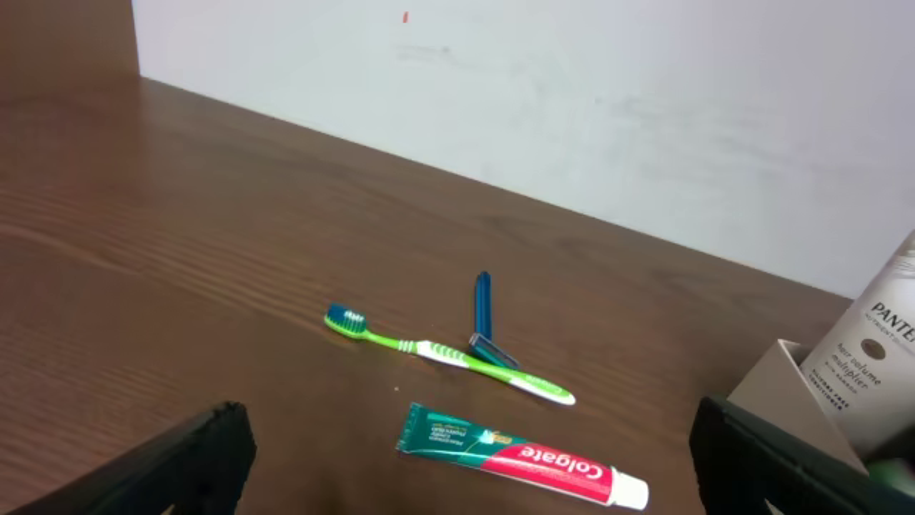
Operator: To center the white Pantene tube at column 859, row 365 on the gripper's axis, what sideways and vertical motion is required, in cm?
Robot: right: 21.2cm and down: 8.5cm
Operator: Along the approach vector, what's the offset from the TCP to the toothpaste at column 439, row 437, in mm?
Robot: about 125mm
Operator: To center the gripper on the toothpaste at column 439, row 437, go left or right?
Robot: left
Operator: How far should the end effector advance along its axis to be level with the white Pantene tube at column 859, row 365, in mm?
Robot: about 123mm
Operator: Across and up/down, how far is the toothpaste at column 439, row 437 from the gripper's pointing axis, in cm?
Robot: left: 1.2cm and down: 13.8cm
